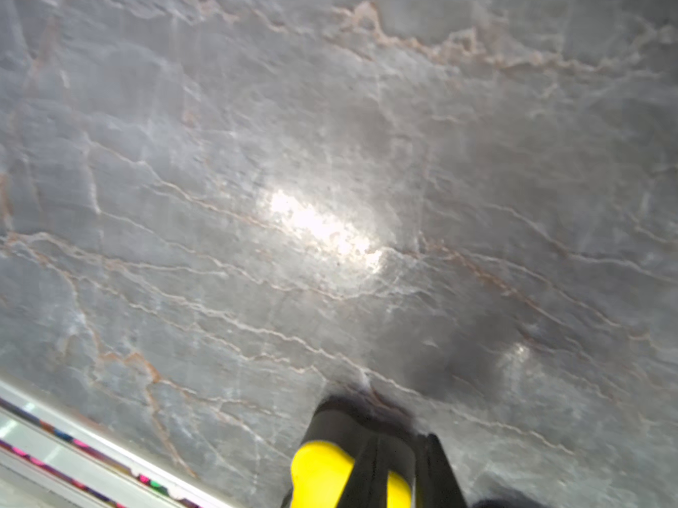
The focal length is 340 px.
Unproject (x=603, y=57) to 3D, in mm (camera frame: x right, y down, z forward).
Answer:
(56, -39, 64)

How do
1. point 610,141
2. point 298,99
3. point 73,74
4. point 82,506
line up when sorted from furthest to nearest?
point 82,506 > point 73,74 > point 298,99 > point 610,141

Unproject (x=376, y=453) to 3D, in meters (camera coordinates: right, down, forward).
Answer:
(0.010, 0.048, 0.086)

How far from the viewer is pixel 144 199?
116 mm

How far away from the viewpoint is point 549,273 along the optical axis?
0.266ft

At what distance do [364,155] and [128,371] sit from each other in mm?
123

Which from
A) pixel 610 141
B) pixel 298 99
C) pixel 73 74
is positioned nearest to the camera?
pixel 610 141

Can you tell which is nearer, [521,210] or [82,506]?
[521,210]

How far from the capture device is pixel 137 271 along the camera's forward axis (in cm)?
12.7

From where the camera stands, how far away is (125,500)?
18.5 centimetres

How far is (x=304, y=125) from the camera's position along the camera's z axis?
91 mm

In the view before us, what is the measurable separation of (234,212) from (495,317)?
0.081 metres

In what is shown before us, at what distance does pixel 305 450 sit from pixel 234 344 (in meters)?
0.041

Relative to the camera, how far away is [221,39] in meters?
0.092

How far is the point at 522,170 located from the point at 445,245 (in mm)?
26

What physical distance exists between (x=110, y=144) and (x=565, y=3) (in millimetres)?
124

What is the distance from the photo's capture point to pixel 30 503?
0.204 meters

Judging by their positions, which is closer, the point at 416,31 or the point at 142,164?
the point at 416,31

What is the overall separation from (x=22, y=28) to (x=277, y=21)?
0.075 metres

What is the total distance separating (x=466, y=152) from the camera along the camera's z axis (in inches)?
3.13

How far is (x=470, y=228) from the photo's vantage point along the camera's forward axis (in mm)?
85

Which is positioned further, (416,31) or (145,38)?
(145,38)

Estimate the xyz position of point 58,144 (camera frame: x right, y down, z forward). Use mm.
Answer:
(-83, -30, 120)
